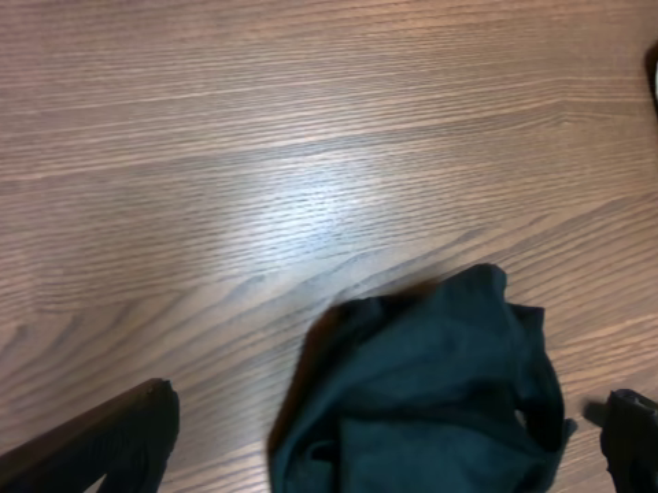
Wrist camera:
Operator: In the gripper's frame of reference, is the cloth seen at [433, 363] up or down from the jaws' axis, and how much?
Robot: down by 14.1 cm
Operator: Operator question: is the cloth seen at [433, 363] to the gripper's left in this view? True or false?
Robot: false
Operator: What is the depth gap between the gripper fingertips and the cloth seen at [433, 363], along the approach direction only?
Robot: 17.7 cm
